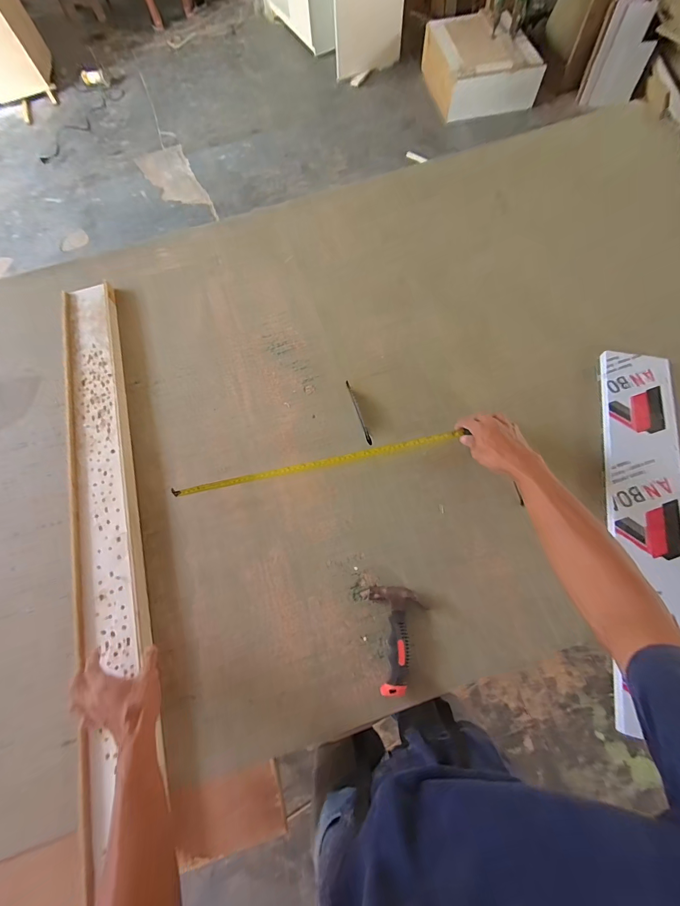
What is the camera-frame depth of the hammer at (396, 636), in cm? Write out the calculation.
Edges: (387, 586), (403, 695)
Actual span across the view: about 18.5 cm
Span in the image = sqrt((403 - 387)^2 + (695 - 586)^2) = 110 px
Focal length: about 340 px
Distance = focal length * actual span / span in the image = 340 * 18.5 / 110 = 57.2 cm
